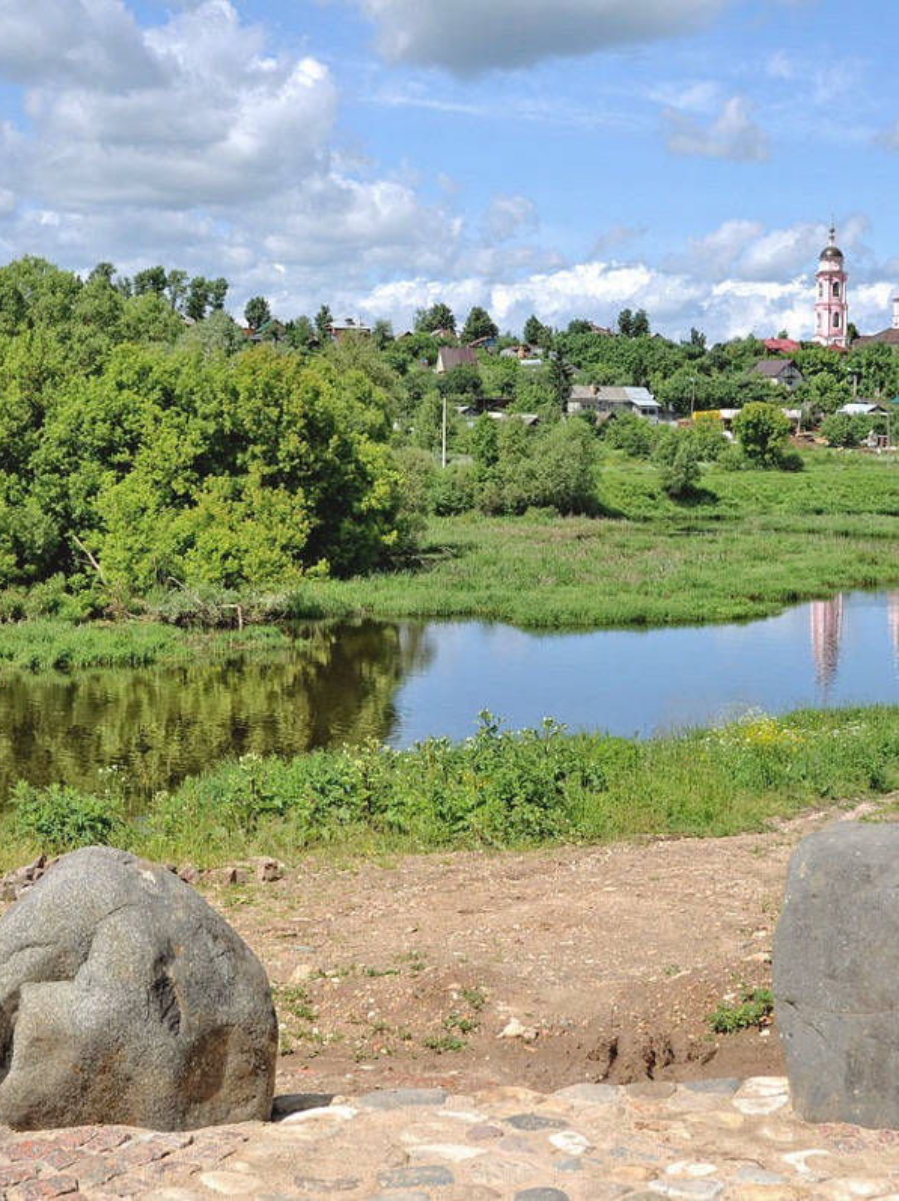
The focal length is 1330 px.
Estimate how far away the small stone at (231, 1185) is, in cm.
532.8
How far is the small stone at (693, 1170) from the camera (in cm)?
556.2
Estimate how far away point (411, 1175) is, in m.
5.44
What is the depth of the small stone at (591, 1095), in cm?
706.2
